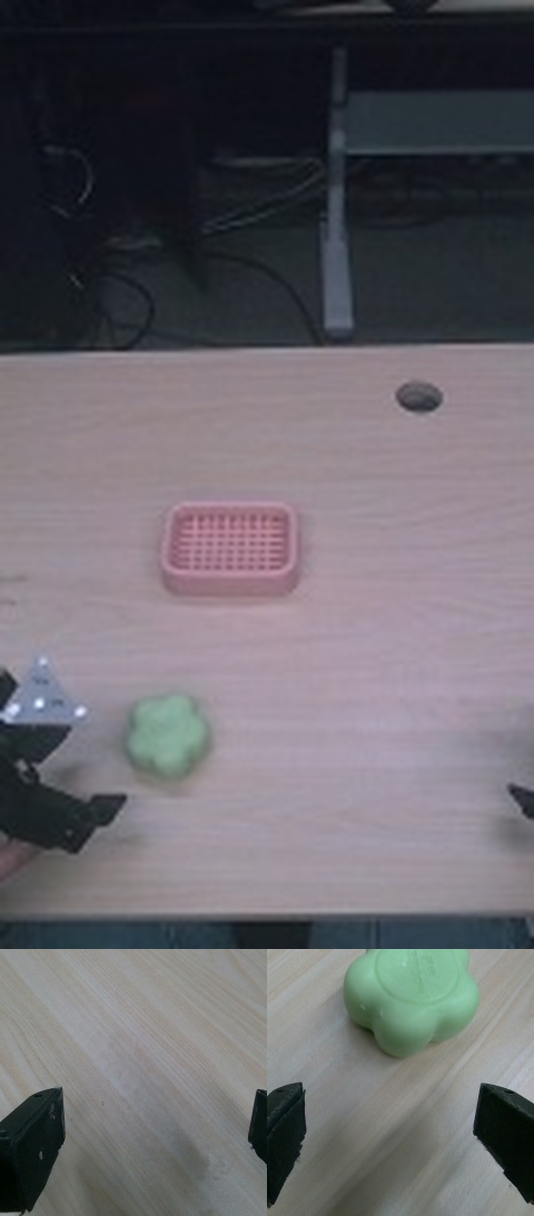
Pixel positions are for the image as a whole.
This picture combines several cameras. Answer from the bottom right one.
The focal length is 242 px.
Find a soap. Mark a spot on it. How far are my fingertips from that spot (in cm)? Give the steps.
Where the fingertips would meet: pixel (391, 1096), depth ~ 11.2 cm
Soap: pixel (412, 996), depth ~ 10.5 cm
Ahead = object depth - fingertip depth = 10.5 - 11.2 = -0.7 cm
Right of the fingertips ~ 0.8 cm
Down from the fingertips ~ -4.4 cm
Straight-line distance = sqrt(ahead**2 + right**2 + down**2) = sqrt((-0.7)**2 + 0.8**2 + (-4.4)**2) = 4.5 cm
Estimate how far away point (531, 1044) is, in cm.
14.0
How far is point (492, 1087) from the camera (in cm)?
8.8
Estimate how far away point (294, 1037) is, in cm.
13.6
